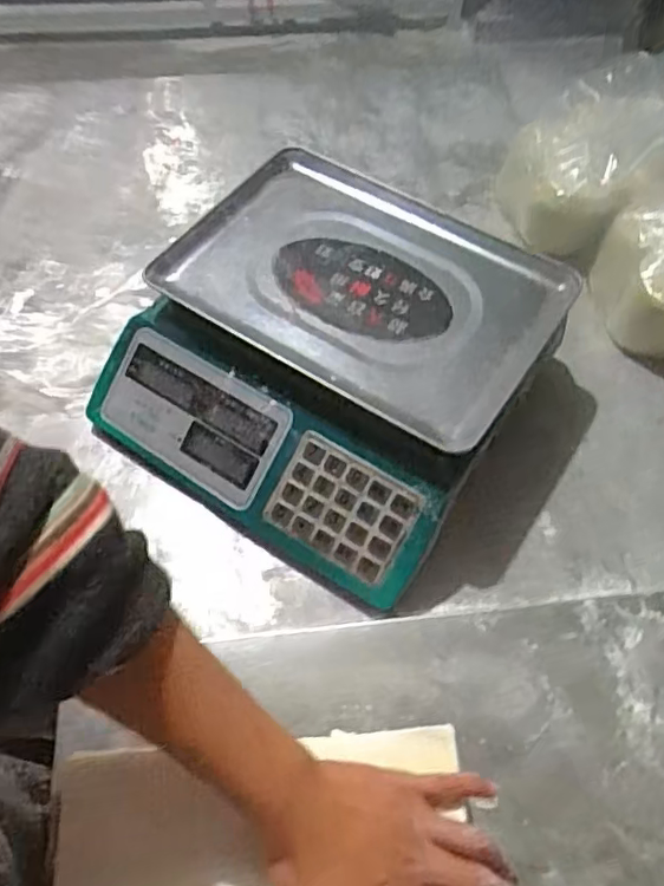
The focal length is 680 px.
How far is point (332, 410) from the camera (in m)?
0.576
